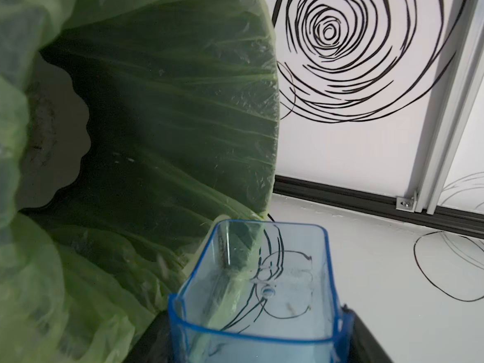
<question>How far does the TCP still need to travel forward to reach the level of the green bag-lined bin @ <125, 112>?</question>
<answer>0.201 m.</answer>
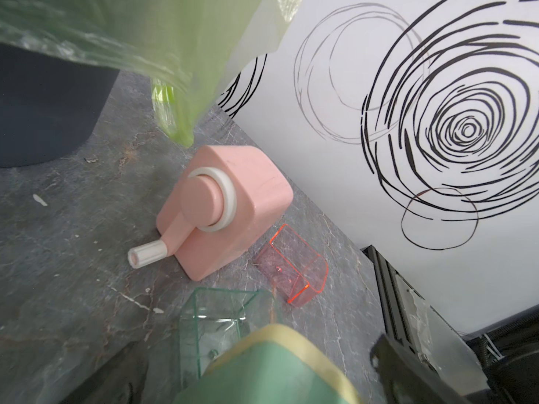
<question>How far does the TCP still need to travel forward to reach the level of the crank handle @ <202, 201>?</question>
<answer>0.061 m.</answer>
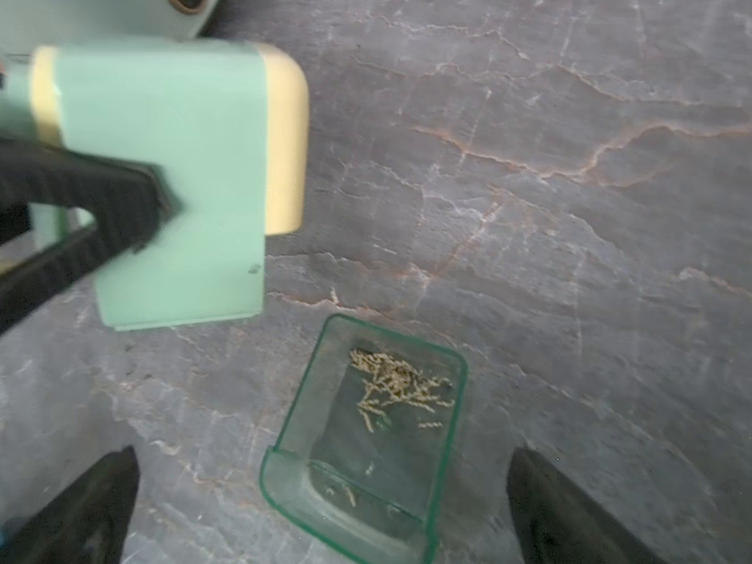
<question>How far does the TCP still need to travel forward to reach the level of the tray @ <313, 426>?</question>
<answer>0.050 m.</answer>
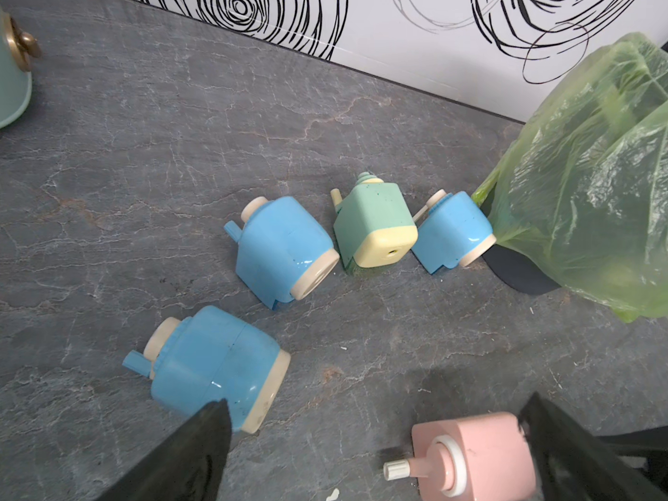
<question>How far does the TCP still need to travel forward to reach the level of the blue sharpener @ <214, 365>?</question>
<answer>0.069 m.</answer>
